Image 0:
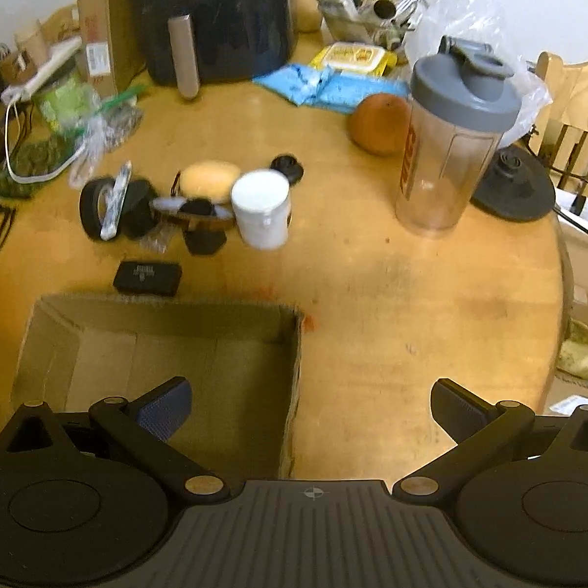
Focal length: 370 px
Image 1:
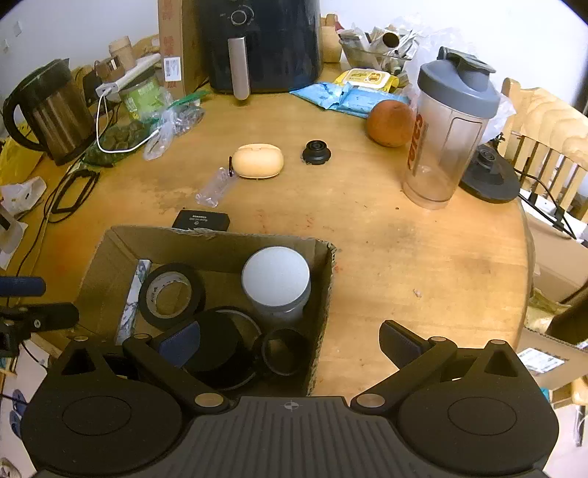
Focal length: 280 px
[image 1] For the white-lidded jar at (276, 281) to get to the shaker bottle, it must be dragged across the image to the right.
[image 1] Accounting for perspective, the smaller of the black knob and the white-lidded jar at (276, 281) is the black knob.
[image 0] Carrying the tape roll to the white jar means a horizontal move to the right in the frame.
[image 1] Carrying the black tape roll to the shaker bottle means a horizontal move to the right in the frame.
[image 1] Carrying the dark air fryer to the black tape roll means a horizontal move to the left in the frame.
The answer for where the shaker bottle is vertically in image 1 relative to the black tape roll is up.
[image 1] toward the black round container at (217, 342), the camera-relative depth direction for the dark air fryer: closer
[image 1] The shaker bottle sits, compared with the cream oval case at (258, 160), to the right in the photo.
